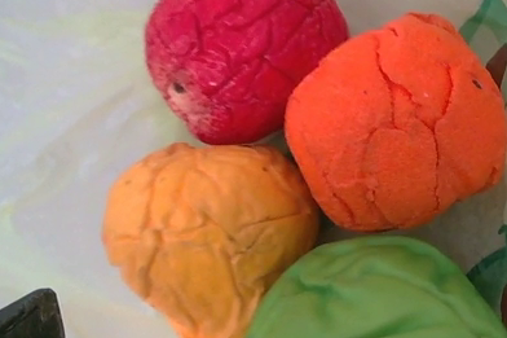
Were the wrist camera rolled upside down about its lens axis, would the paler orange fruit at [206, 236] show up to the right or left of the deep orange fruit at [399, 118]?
right

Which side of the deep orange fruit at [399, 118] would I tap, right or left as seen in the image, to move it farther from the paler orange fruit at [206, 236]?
left

